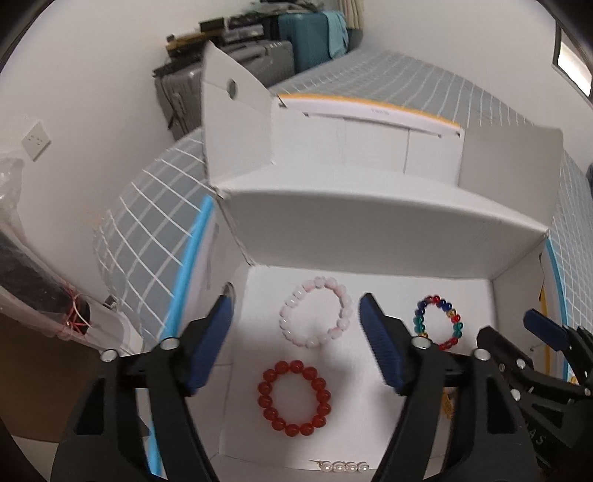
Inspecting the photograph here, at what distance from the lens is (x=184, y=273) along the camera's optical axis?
120mm

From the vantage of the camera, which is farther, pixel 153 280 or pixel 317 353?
pixel 153 280

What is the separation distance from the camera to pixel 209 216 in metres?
0.145

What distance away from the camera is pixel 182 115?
53.1 cm

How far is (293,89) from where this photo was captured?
1.726 feet

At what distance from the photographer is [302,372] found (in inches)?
7.23

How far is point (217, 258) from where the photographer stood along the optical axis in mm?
162

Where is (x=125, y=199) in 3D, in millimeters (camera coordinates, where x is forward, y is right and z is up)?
(324, -308, 81)

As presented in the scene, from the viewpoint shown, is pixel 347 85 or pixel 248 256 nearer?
pixel 248 256

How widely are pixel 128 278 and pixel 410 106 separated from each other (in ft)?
2.478

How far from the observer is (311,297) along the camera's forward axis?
0.228 meters

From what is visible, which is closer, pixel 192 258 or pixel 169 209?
pixel 192 258

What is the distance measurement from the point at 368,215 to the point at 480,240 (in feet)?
0.391

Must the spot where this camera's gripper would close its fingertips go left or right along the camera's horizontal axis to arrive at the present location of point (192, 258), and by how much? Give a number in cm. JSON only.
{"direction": "left", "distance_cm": 6.1}

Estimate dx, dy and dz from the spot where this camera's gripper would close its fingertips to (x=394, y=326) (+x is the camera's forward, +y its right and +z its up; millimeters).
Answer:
(-50, 40, 2)

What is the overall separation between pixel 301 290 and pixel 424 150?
0.302 metres

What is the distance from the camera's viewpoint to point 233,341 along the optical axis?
0.671ft

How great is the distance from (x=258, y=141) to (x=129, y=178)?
67.0 cm

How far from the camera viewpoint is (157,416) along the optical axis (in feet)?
0.128

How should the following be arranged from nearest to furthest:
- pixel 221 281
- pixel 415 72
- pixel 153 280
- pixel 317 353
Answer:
pixel 221 281 < pixel 317 353 < pixel 153 280 < pixel 415 72

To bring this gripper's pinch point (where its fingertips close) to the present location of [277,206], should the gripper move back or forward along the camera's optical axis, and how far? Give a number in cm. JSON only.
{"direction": "forward", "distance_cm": 2.9}

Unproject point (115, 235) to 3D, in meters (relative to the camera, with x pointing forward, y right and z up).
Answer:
(0.284, -0.288, 0.013)

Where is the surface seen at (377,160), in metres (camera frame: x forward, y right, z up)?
(0.331, 0.132, 0.134)

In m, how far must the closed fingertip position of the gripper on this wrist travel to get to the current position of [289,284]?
0.106

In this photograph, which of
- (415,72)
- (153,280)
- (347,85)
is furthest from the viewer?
(415,72)

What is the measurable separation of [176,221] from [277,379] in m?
0.237

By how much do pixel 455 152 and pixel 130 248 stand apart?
0.548 meters
